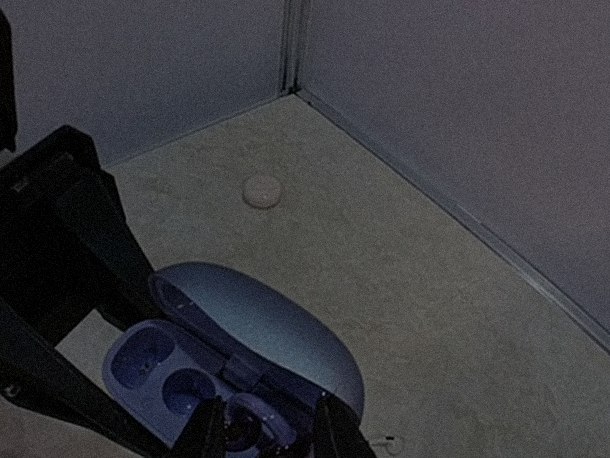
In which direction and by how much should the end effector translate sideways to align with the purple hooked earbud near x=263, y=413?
left by 0.1 centimeters
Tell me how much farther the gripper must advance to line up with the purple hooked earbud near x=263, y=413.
0.8 centimeters
